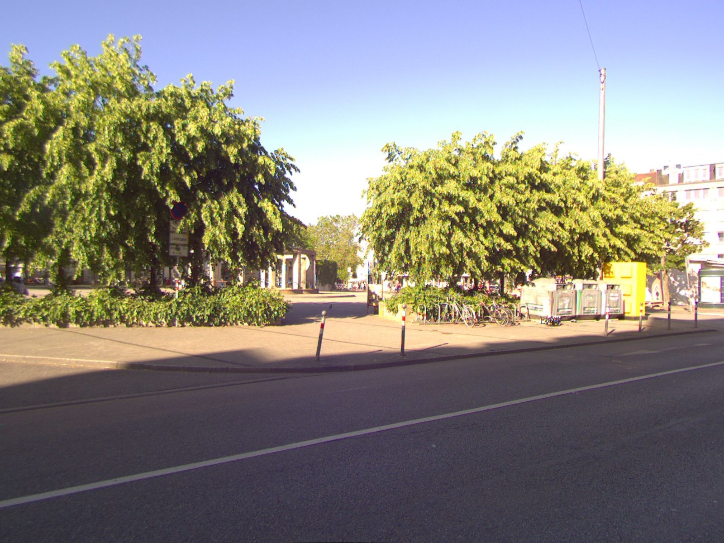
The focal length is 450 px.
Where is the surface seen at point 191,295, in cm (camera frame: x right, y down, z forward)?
(-520, 71, 1335)

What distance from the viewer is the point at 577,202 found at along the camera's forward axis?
1876cm

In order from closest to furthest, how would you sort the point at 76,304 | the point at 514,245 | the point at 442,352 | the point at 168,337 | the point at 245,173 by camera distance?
the point at 442,352 < the point at 168,337 < the point at 76,304 < the point at 245,173 < the point at 514,245

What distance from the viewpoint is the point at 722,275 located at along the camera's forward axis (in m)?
32.0

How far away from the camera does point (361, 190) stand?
60.8ft

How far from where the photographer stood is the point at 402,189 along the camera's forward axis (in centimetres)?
1633

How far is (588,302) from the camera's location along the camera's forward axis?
18.3 m

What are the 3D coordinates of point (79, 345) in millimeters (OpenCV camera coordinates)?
(-6020, 1510, 9235)

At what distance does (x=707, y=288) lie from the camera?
1271 inches

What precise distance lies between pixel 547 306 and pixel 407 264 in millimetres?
5581

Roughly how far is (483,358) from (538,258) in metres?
12.0

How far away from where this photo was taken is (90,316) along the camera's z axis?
40.9 ft

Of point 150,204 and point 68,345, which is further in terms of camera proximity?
point 150,204

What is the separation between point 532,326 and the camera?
1511 centimetres

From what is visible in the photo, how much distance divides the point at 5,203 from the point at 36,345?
16.2 ft

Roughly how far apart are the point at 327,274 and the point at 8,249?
61.1m

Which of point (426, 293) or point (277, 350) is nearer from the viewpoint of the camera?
point (277, 350)

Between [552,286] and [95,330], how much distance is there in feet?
50.4

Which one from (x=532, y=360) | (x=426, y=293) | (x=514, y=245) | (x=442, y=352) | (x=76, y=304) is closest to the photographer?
(x=532, y=360)

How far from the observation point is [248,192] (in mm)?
13848

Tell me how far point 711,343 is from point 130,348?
14.1 metres

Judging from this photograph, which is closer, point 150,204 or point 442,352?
point 442,352

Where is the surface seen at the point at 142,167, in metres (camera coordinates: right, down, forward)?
(-5.75, -2.62, 11.42)
